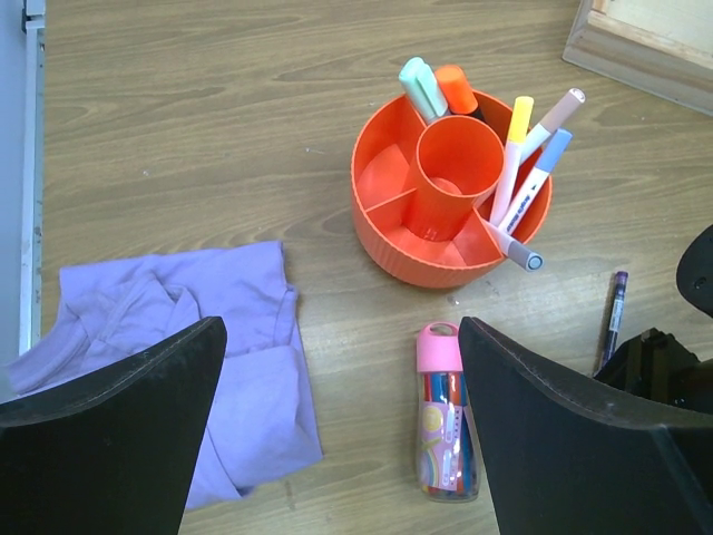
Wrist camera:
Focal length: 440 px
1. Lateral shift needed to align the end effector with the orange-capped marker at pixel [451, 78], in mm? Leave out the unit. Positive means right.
73
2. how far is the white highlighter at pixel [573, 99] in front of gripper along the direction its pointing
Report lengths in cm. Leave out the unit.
18.8
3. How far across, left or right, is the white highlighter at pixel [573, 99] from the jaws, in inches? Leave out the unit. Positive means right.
5.8
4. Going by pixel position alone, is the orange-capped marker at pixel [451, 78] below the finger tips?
no
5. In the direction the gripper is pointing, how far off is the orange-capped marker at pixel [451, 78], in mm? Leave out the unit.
226
